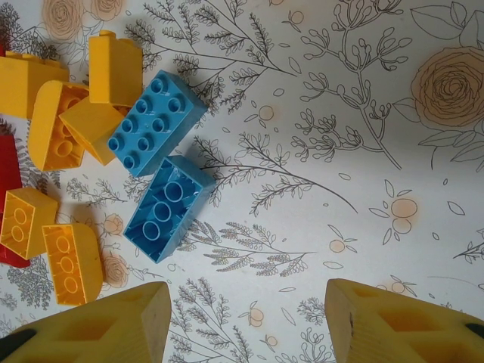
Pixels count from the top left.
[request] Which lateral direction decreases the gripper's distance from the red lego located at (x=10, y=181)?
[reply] left
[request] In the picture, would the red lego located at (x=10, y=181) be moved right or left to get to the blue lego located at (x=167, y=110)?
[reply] right
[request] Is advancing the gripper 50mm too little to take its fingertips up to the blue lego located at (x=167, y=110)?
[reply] yes
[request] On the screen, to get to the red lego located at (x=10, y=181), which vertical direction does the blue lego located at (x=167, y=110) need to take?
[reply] down
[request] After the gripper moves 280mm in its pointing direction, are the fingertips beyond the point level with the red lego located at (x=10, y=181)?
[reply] yes
